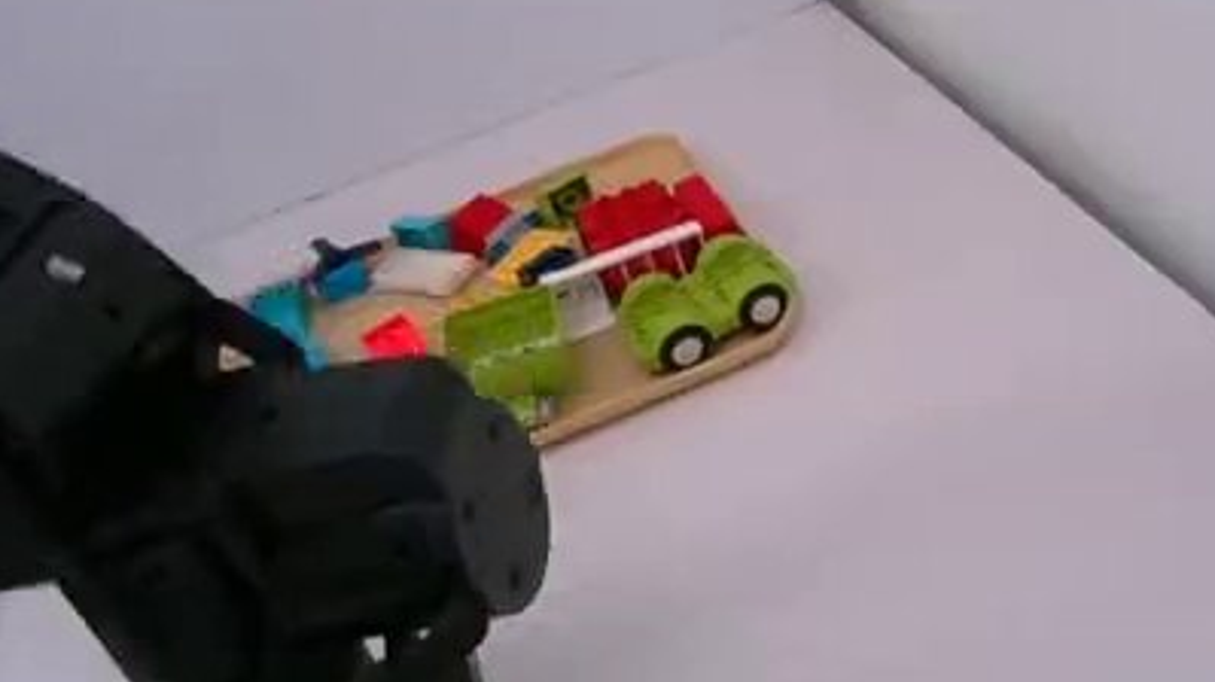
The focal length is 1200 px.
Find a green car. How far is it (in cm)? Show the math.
Location: (738, 290)
Opposite edges: (630, 339), (783, 263)
Size in pixels = sqrt((783 - 630)^2 + (339 - 263)^2) = 171 px
Actual size: about 9.2 cm
Depth = focal length * actual size / size in pixels = 1200 * 9.2 / 171 = 64.6 cm
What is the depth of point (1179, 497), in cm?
51.3
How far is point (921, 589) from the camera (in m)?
0.51
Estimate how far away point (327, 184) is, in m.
0.92
